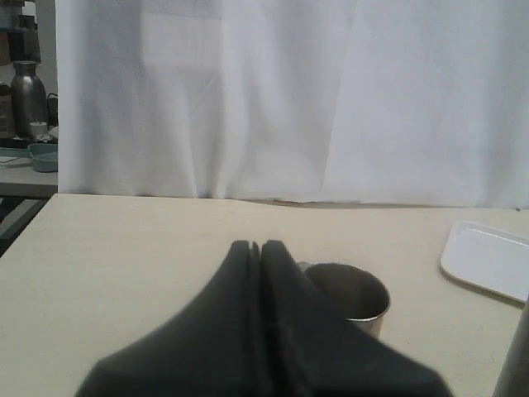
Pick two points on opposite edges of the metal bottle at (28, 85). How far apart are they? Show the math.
Real span ≈ 15.3 cm
Edges: (26, 61), (31, 121)
Apparent span = √((31 - 26)² + (121 - 61)²) = 60 px
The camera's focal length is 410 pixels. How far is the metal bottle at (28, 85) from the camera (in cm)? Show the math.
Distance from the camera = focal length · real span / apparent span = 410 · 15.3 / 60 = 104.5 cm
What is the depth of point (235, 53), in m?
0.635
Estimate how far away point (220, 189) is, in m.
0.719
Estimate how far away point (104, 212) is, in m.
0.648
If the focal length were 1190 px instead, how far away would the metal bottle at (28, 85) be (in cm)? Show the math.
Distance from the camera = focal length · real span / apparent span = 1190 · 15.3 / 60 = 303.4 cm
